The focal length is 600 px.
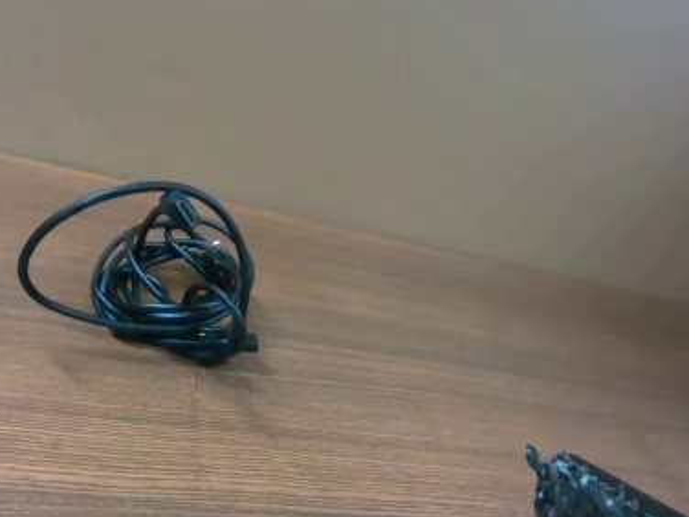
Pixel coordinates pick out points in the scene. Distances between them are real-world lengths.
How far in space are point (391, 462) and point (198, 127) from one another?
14.86 inches

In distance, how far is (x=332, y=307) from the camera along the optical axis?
0.516 m

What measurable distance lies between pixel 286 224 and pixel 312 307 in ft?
0.511

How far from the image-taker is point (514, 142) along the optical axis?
0.697 m

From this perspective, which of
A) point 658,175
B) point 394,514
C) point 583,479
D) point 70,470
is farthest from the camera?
point 658,175

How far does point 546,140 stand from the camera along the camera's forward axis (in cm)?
70.7

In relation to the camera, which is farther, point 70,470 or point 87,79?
point 87,79

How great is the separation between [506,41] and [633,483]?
1.392 feet

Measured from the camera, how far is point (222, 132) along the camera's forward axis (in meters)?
0.596

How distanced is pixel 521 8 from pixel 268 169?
29.8 centimetres

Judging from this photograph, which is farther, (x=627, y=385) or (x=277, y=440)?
(x=627, y=385)

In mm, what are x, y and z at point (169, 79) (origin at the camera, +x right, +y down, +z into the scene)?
(-168, -172, 555)

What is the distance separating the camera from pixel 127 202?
539mm

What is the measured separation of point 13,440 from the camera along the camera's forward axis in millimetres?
277

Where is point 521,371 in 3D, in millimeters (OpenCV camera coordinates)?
(153, 99, 545)

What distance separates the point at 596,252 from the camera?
81.7 cm

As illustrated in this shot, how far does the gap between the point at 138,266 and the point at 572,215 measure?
0.570 metres

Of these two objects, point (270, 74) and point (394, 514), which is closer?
point (394, 514)

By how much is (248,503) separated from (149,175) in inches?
15.51

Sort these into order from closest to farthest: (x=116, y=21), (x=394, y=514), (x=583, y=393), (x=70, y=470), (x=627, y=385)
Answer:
1. (x=70, y=470)
2. (x=394, y=514)
3. (x=116, y=21)
4. (x=583, y=393)
5. (x=627, y=385)

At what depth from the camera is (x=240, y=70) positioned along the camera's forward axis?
57.1 centimetres

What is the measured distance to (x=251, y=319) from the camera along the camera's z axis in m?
0.451

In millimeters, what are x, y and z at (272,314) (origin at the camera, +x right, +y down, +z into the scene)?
(-59, 44, 471)
